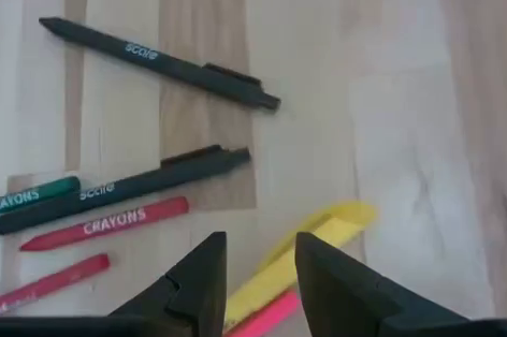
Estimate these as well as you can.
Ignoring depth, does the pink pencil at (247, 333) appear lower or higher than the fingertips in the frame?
Lower
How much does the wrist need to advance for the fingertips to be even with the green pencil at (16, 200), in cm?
7 cm
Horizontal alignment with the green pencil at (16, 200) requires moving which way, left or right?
Left
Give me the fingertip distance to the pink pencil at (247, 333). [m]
0.05 m
